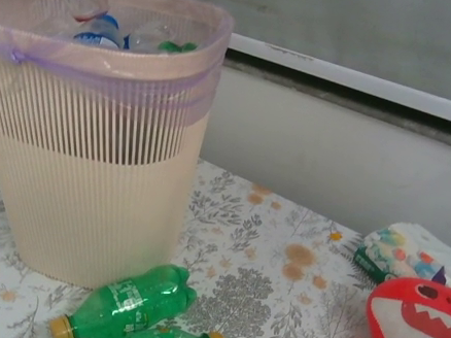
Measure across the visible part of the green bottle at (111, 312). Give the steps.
Actual size ≈ 15.2 cm
Edges: (53, 334), (187, 284)
Size in pixels = √((187 - 53)² + (334 - 284)²) = 143 px
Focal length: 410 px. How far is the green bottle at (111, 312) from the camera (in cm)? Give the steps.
Depth = focal length · actual size / size in pixels = 410 · 15.2 / 143 = 43.6 cm
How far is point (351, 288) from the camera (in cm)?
57.0
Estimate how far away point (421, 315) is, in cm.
42.6
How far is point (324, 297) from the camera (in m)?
0.548
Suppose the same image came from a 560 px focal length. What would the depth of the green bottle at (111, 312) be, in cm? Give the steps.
Depth = focal length · actual size / size in pixels = 560 · 15.2 / 143 = 59.5 cm
